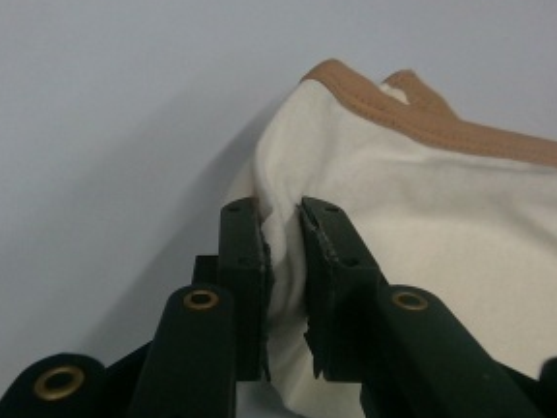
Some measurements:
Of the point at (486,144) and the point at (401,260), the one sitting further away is the point at (486,144).
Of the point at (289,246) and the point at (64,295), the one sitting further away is the point at (64,295).
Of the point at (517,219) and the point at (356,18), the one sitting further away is the point at (356,18).
